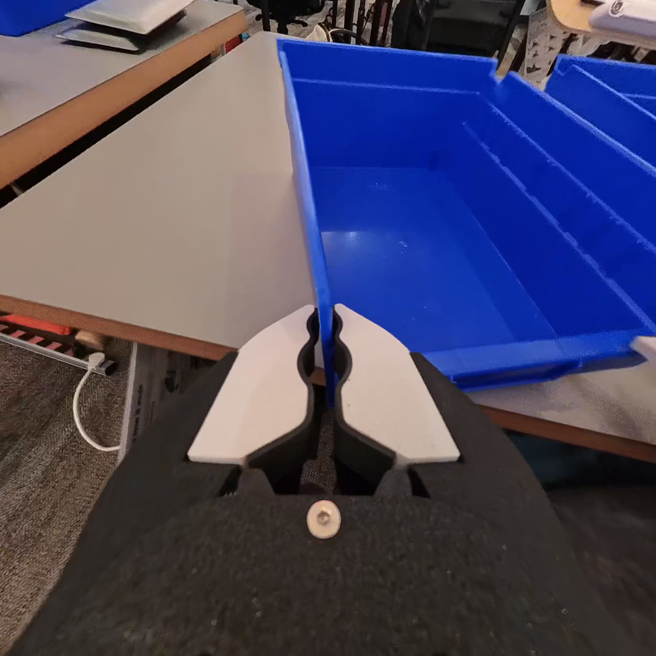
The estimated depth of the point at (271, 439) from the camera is 0.067 metres.
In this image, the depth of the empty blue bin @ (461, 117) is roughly 0.287 metres.
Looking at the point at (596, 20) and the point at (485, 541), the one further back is the point at (596, 20).
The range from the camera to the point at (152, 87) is 0.400 metres.
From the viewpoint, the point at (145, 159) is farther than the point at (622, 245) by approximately 0.127 metres.
